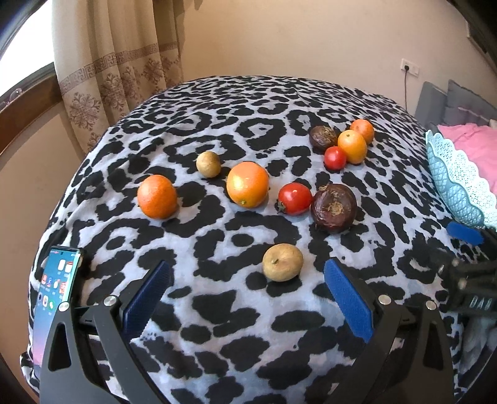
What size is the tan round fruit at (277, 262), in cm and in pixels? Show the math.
Real size ≈ 2.7 cm
Edge pixels: (262, 262), (303, 262)
Size in pixels = 303 - 262 = 41 px
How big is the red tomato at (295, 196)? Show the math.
Real size ≈ 2.8 cm
Edge pixels: (289, 215), (300, 183)
Size in pixels = √((300 - 289)² + (215 - 183)²) = 34 px
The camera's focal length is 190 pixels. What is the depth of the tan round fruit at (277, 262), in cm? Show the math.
Depth = focal length · real size / size in pixels = 190 · 2.7 / 41 = 12.5 cm
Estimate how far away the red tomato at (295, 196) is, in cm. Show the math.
Depth = focal length · real size / size in pixels = 190 · 2.8 / 34 = 15.6 cm
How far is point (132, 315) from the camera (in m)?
0.061
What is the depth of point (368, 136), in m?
0.218
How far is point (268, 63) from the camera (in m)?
0.918
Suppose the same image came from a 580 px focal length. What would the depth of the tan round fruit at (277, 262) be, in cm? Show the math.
Depth = focal length · real size / size in pixels = 580 · 2.7 / 41 = 38.2 cm
